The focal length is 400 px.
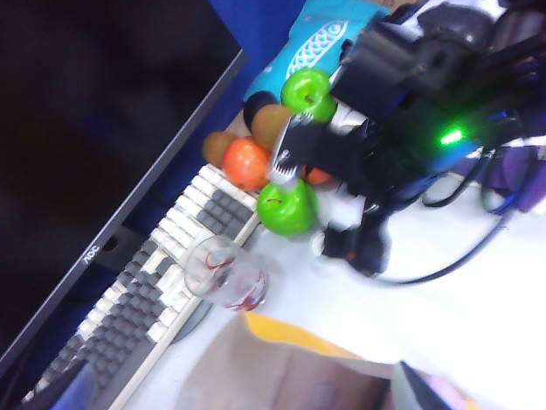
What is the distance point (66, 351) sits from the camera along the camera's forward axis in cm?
58.6

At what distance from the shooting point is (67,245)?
0.445 meters

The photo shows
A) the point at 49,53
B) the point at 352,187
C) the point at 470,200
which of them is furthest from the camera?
the point at 470,200

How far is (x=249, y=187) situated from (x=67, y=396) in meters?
0.475

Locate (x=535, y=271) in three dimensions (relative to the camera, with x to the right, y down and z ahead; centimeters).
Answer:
(26.1, 6.6, 39.0)

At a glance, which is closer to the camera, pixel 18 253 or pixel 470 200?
pixel 18 253

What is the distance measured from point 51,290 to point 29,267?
40 millimetres

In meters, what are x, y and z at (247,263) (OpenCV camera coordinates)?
(-0.031, 0.073, 0.492)

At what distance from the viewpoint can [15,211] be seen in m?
0.396

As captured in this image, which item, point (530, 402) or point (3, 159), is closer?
point (530, 402)

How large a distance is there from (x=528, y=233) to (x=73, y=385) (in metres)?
0.448

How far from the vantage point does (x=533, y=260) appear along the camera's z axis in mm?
395

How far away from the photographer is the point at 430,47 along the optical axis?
0.242m

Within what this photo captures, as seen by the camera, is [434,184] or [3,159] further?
[434,184]

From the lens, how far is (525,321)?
0.375 metres

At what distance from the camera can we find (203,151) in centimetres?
63.1

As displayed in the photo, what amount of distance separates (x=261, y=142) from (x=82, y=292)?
1.247ft

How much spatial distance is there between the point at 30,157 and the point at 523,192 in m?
0.491

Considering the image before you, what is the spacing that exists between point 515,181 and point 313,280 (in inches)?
9.95

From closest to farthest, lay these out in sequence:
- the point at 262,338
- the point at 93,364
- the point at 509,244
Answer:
1. the point at 262,338
2. the point at 509,244
3. the point at 93,364

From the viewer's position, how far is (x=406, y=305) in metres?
0.437

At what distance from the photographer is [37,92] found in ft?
1.213

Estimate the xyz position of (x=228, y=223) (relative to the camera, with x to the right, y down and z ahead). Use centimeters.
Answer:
(-6.4, 2.6, 56.7)
